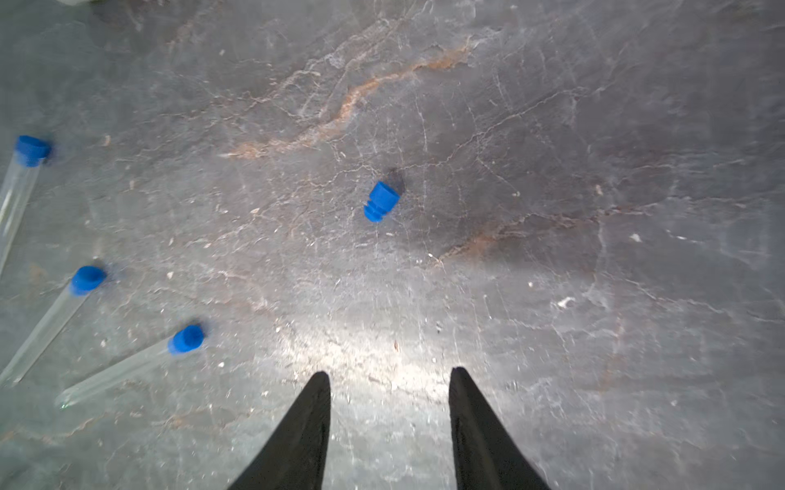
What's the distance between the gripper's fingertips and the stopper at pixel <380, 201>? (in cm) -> About 9.7 cm.
